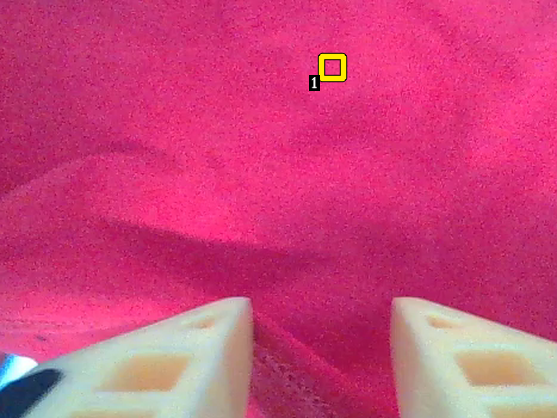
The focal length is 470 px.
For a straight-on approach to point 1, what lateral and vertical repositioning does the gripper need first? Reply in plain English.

Lining the jaws up with point 1 requires a translation of 3 millimetres to the right and 30 millimetres up.

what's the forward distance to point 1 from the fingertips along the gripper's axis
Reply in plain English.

Along where the gripper points, the separation between its tips and point 1 is 72 millimetres.

